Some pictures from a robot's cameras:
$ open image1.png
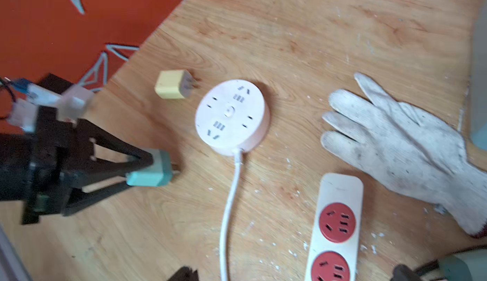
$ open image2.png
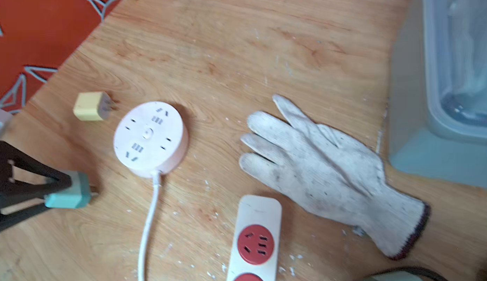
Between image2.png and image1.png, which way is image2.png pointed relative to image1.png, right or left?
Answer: right
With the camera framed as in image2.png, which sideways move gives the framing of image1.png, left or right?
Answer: left
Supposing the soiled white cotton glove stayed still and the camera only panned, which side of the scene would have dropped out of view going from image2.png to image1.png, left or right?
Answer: right
